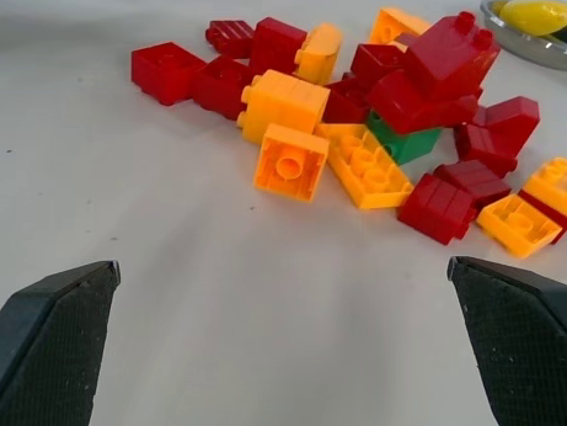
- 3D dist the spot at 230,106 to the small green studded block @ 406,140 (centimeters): 10.2
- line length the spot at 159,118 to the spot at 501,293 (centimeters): 22.6
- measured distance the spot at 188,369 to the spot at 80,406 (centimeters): 9.4
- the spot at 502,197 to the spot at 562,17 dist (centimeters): 28.1
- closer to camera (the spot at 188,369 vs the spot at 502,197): spot at 188,369
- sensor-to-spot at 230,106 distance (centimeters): 27.9
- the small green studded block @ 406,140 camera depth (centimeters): 28.0
